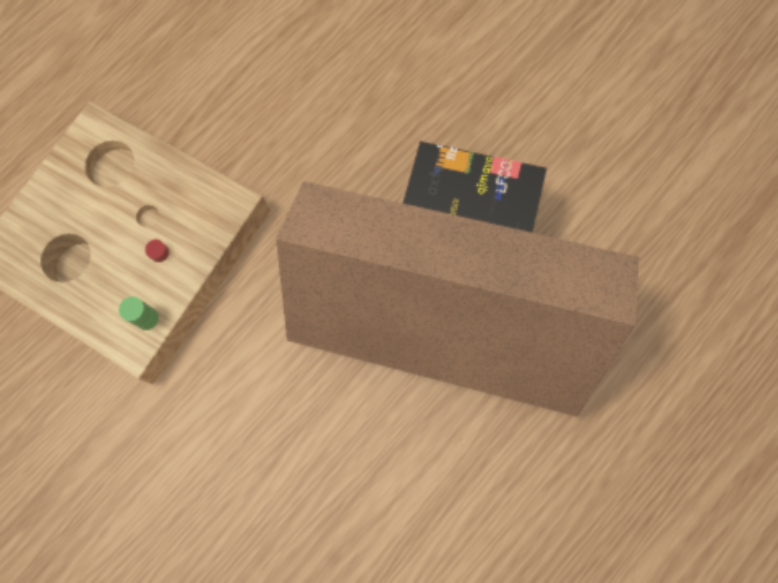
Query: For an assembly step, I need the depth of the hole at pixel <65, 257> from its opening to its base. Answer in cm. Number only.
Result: 1.9
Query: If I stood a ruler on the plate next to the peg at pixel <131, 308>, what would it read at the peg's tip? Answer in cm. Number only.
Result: 2.4
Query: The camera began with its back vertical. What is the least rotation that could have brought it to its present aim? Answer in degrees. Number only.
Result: 74
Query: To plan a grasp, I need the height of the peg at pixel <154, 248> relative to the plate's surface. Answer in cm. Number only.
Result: 0.8
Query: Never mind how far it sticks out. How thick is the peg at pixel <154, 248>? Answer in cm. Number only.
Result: 1.2
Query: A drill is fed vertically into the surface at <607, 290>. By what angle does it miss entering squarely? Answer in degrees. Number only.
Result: 22
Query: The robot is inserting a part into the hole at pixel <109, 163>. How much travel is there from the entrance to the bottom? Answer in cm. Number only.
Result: 1.2
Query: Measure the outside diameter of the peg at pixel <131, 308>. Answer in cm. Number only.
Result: 1.4
